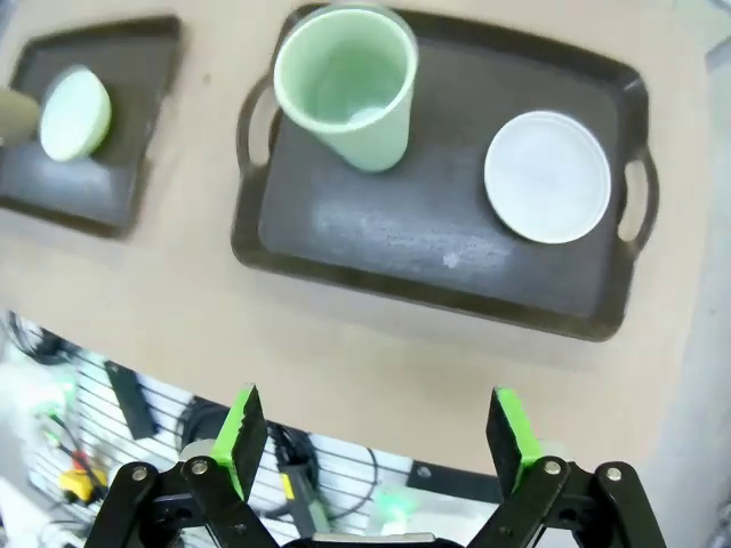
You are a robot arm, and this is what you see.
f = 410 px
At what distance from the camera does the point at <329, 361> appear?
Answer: 41.5 cm
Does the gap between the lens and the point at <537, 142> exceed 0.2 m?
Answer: Yes
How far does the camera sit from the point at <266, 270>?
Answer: 39.1 cm
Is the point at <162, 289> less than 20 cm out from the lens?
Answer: No
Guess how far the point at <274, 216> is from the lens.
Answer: 41.1 cm
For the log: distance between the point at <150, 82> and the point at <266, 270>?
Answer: 29.5 cm
